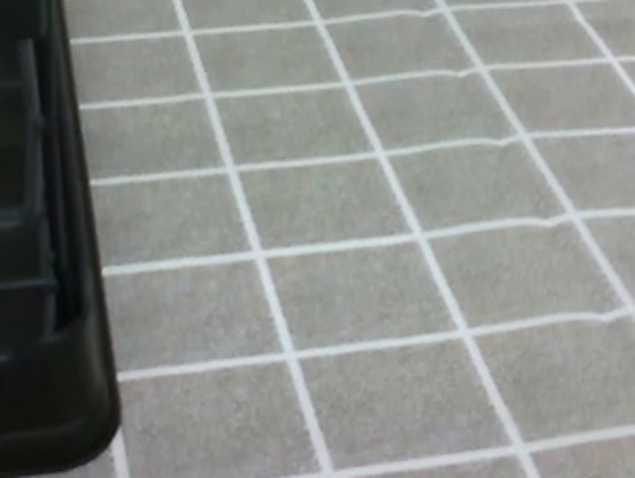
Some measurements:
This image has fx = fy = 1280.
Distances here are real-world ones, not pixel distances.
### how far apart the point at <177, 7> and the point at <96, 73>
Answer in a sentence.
Going straight from the point at <177, 7> to the point at <96, 73> covers 1.6 in.

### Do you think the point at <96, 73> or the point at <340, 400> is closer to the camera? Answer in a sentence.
Comparing the point at <96, 73> with the point at <340, 400>, the nearer to the camera is the point at <340, 400>.

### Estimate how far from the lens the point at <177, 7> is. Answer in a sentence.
In this image, the depth of the point at <177, 7> is roughly 14.8 in.

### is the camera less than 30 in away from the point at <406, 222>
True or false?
true

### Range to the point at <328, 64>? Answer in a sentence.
The distance from the camera to the point at <328, 64> comes out to 14.1 in.

